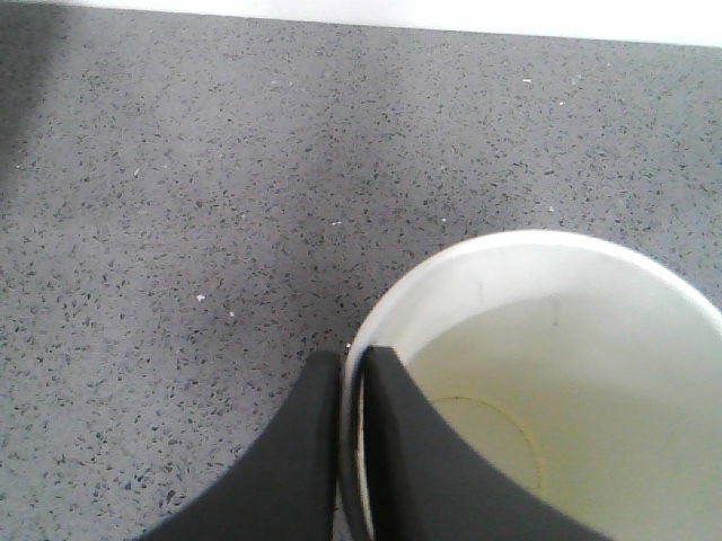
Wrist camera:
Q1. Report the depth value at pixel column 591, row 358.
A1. 137 mm

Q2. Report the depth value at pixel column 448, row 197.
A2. 290 mm

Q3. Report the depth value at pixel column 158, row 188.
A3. 292 mm

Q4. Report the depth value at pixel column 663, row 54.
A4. 334 mm

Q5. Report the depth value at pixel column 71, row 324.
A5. 259 mm

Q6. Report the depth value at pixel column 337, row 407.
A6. 98 mm

